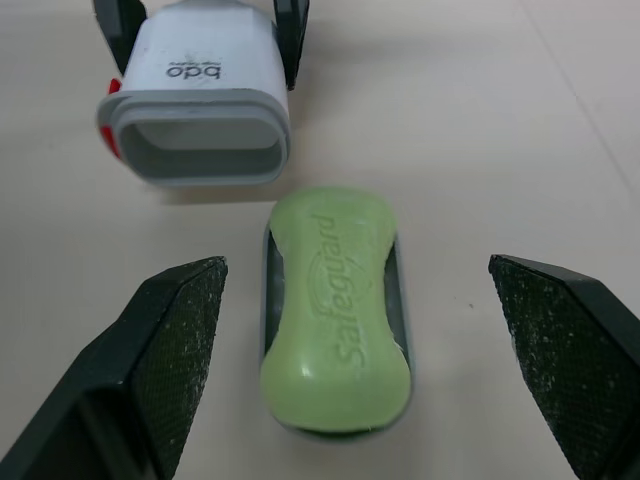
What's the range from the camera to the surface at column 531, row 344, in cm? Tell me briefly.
The camera is separated from the surface at column 531, row 344 by 8.3 cm.

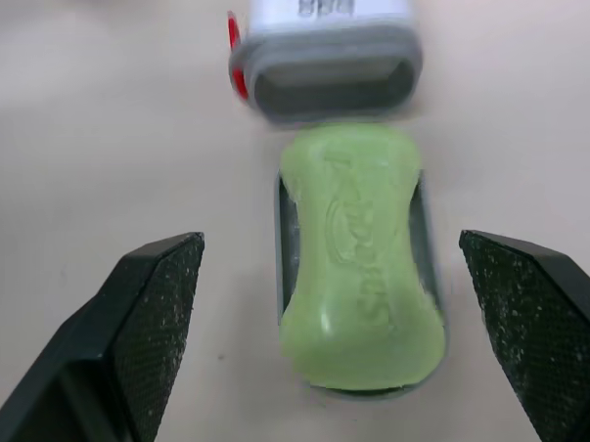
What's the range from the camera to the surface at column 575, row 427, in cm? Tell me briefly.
The camera is separated from the surface at column 575, row 427 by 6.2 cm.

